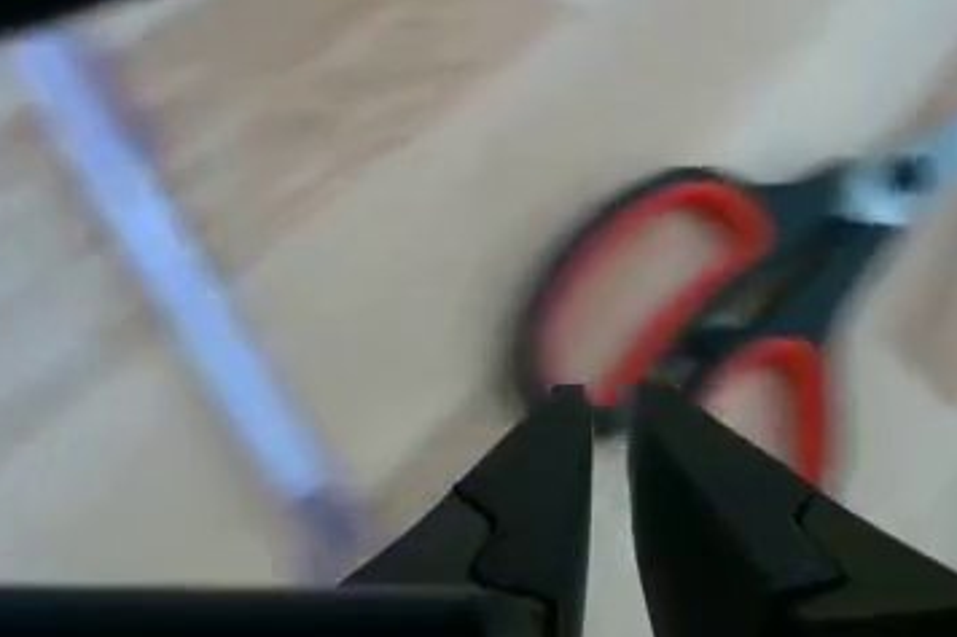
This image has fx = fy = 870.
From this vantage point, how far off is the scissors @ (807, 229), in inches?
7.7 inches
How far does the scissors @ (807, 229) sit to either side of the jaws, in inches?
Right: 2.0 inches
